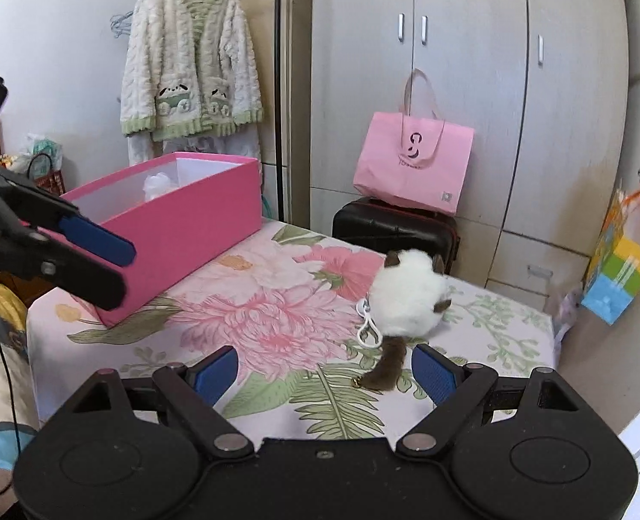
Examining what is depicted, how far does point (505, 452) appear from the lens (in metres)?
0.04

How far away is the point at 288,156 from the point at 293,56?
0.43 m

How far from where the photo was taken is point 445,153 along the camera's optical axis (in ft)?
2.60

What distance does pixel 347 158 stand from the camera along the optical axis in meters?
1.06

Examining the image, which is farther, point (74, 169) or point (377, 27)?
point (74, 169)

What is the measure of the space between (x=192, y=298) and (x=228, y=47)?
1.09 m

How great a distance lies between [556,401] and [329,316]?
260mm

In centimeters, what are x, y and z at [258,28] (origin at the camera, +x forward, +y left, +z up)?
(104.7, 25.4, 96.0)

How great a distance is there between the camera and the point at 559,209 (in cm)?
77.2

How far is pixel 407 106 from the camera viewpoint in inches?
34.47

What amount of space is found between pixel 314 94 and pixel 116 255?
100.7 cm

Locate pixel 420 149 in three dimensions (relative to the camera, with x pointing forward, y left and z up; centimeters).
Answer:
(82.9, -27.9, 31.3)

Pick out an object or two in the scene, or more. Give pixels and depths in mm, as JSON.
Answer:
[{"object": "open pink cardboard box", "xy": [178, 227], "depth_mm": 337}]

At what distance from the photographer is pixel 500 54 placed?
665 millimetres

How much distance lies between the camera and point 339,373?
0.828 feet

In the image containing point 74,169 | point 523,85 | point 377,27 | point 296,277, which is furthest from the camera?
point 74,169

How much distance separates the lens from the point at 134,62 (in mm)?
770

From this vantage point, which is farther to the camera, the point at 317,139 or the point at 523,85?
the point at 317,139
